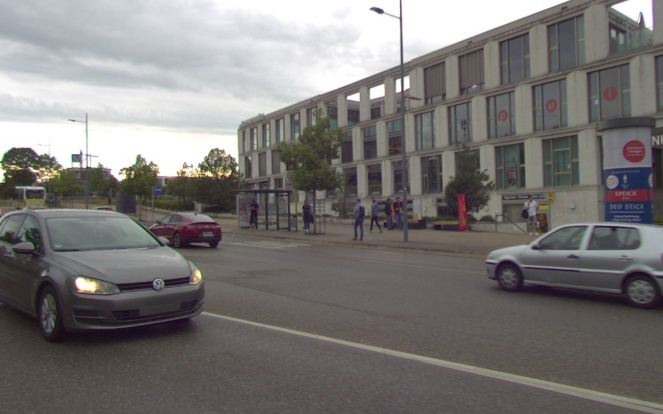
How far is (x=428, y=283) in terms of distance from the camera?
39.3ft

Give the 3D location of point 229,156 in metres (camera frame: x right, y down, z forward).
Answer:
(-10.88, -5.30, 55.04)

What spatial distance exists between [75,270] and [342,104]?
52.3m

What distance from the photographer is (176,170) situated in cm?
6187

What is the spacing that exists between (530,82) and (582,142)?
603cm

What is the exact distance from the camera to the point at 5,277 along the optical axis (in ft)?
22.2

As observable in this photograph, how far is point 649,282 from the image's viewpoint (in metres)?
8.25

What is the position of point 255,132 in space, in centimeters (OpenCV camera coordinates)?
(-1173, -1114, 7901)

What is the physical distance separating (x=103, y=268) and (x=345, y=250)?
51.4 feet

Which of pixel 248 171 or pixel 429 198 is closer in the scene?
pixel 429 198

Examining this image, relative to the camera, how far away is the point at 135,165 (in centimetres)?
4596

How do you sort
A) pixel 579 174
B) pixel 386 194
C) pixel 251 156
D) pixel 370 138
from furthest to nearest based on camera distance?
pixel 251 156, pixel 370 138, pixel 386 194, pixel 579 174

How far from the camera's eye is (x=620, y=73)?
32.0 m

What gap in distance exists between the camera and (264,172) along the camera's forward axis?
74426 millimetres

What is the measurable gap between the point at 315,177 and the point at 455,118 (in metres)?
21.7

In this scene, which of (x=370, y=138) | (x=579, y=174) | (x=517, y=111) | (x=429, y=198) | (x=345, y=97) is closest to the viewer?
(x=579, y=174)

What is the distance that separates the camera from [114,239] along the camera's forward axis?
8031 mm

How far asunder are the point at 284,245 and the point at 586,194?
21068 mm

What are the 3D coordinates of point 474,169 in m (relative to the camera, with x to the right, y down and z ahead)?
(8.07, -2.09, 28.84)

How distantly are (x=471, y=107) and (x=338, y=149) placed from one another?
1893 cm

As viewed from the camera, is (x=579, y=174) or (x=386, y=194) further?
(x=386, y=194)

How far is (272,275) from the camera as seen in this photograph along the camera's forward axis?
1290 cm

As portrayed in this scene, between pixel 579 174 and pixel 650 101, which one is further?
pixel 579 174
